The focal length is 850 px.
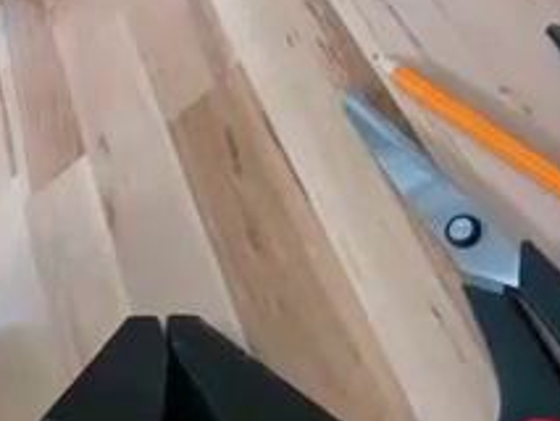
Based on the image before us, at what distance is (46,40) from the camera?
462 mm

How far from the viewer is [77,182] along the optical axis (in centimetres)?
39.9

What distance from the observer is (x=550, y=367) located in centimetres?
25.3

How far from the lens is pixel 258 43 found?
372mm

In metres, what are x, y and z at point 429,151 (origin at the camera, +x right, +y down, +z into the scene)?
(0.049, -0.020, 0.308)

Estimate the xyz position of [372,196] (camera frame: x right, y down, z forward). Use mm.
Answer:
(30, -5, 312)

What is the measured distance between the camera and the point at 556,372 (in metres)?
0.253

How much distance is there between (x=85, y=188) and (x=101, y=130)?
31 millimetres

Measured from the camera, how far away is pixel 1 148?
0.445 m

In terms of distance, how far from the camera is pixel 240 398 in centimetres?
8.2

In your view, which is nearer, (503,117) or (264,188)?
(503,117)

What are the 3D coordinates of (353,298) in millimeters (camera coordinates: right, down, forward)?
(23, 30, 298)

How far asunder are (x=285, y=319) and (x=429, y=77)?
0.100 m

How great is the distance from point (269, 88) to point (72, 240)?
11.4 centimetres

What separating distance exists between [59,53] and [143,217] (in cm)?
13.5

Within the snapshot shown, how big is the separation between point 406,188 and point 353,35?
76mm

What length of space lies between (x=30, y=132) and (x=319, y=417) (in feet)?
1.263

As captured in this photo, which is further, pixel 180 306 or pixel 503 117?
pixel 180 306

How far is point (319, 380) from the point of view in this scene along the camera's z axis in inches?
11.52

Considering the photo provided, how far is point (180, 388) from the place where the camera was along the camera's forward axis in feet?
0.283
